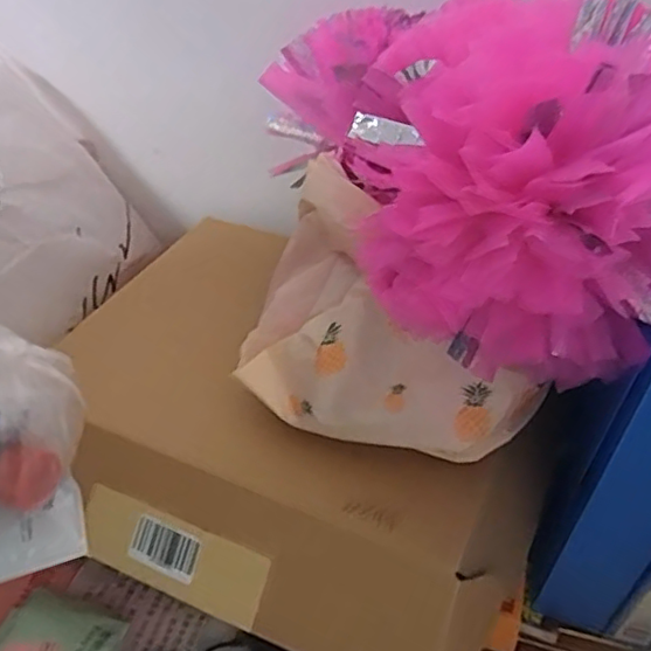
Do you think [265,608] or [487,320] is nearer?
[487,320]

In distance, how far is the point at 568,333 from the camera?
0.322 metres

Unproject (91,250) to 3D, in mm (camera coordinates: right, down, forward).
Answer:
(-212, -70, 642)

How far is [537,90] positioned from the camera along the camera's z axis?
1.004 ft

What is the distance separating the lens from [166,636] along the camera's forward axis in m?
0.618

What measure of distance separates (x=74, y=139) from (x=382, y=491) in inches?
18.08

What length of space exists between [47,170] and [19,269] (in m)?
0.103

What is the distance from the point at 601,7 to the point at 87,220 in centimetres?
47.7

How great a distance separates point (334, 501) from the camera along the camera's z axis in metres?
0.444

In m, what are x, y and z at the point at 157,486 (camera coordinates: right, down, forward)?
(-0.111, 0.106, 0.479)

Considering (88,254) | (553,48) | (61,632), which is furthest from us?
(88,254)

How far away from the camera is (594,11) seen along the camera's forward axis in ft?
1.179

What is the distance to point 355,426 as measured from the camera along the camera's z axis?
43.2 cm

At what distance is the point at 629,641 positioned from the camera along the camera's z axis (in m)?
0.533

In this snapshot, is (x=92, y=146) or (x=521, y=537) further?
(x=92, y=146)

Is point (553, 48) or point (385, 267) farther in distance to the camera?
point (385, 267)

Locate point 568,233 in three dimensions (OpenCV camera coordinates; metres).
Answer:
(0.113, -0.043, 0.309)

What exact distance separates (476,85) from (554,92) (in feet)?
0.123

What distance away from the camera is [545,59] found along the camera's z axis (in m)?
0.307

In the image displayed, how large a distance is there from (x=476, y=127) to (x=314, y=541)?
267mm

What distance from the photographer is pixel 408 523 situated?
0.429 metres

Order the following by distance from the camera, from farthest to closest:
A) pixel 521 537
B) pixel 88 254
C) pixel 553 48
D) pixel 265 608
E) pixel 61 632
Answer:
1. pixel 88 254
2. pixel 61 632
3. pixel 521 537
4. pixel 265 608
5. pixel 553 48

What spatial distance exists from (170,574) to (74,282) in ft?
0.900
